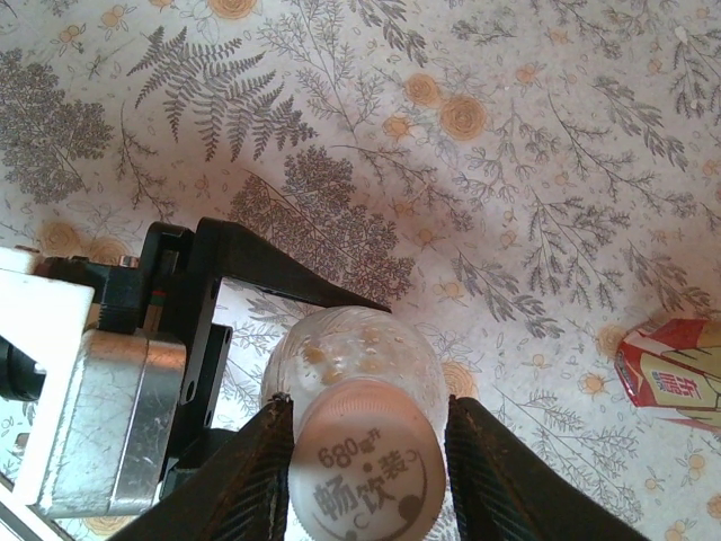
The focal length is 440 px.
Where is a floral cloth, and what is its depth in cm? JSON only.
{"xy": [499, 168], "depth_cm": 35.9}
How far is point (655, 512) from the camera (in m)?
0.340
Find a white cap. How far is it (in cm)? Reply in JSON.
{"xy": [366, 476], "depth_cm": 8.5}
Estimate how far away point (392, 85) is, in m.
0.360
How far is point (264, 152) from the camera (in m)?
0.348
